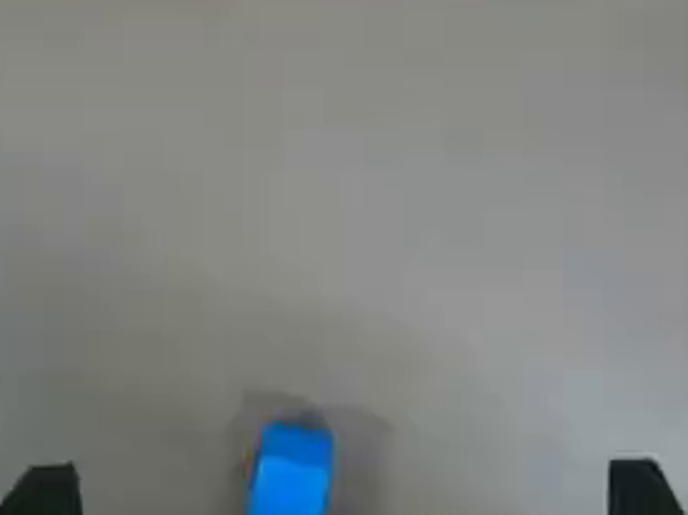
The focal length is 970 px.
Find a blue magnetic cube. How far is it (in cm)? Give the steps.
Pixel: (293, 456)
Endpoints: (252, 500), (323, 513)
Span in pixels = √((323 - 252)² + (513 - 500)²) = 72 px
Actual span ≈ 1.9 cm
Distance from the camera = focal length × actual span / span in pixels = 970 × 1.9 / 72 = 25.6 cm
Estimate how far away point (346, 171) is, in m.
0.27
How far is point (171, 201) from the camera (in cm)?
26.6
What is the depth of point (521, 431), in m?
0.28
